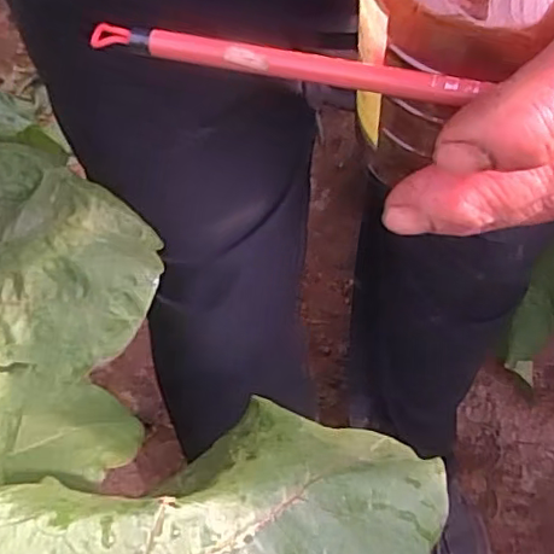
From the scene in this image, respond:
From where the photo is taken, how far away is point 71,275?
17.76 inches

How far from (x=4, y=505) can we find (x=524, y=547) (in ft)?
2.53

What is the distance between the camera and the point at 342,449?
366 millimetres

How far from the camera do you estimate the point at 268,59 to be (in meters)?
0.17

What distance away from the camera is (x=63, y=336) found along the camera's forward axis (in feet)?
1.48

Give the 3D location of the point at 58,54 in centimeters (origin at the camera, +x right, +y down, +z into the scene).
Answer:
(-13.3, -14.1, 44.7)

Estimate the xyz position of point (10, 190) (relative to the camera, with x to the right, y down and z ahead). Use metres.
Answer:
(-0.165, -0.058, 0.466)

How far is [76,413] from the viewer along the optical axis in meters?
0.53

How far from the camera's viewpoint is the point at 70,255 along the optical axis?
447 mm

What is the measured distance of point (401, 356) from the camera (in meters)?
0.76

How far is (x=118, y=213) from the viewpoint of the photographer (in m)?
0.47

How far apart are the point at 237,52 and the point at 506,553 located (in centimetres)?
85.7

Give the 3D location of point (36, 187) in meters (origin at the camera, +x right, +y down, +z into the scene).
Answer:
(-0.149, -0.059, 0.466)

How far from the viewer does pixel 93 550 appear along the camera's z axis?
25.6cm
